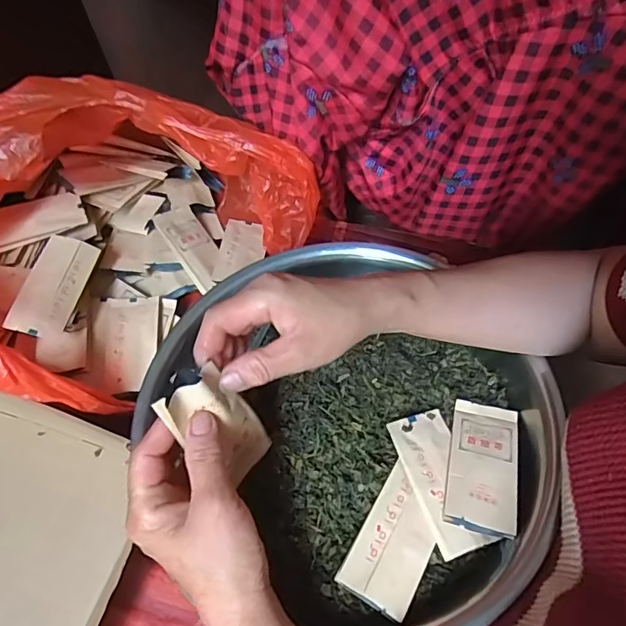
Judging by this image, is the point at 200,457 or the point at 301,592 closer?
the point at 200,457

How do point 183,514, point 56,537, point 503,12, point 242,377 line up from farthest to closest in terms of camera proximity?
point 56,537, point 503,12, point 242,377, point 183,514

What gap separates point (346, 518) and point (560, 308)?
0.230m

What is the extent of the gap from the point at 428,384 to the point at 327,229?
0.858 feet

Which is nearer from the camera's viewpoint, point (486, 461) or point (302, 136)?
point (486, 461)

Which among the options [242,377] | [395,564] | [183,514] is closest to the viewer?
[183,514]

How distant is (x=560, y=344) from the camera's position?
1.278ft

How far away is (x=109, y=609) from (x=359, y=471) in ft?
0.818

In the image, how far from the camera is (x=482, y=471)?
1.253 feet

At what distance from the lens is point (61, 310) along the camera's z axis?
489 mm

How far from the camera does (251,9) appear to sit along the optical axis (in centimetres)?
45.2

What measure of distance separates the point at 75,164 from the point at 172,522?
0.481 metres

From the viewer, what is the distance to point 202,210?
0.597 m

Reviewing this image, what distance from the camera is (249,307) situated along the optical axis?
313 millimetres

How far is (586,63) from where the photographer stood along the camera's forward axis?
1.329 ft

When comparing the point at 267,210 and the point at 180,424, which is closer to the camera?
the point at 180,424

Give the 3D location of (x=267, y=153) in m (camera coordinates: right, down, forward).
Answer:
(-0.045, -0.158, 0.491)

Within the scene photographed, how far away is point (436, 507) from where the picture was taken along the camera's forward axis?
375 mm

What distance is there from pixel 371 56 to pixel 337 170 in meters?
0.159

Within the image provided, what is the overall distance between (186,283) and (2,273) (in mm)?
180

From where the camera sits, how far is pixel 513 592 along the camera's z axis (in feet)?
1.045

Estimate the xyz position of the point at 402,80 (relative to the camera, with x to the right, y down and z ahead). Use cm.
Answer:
(8.1, -21.0, 44.8)

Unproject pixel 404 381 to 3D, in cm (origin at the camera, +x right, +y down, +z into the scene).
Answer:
(8.2, 6.1, 44.0)
